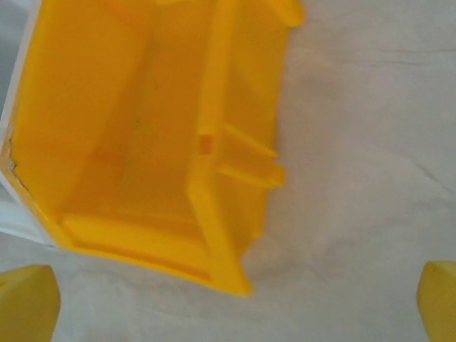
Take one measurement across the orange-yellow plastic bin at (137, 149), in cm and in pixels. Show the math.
Actual size: about 13.2 cm
Edge pixels: (31, 37), (276, 104)
Size in the image = sqrt((276 - 31)^2 + (104 - 37)^2) = 254 px
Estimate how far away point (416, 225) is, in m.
0.166
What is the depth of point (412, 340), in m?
0.158
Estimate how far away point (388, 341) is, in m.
0.161
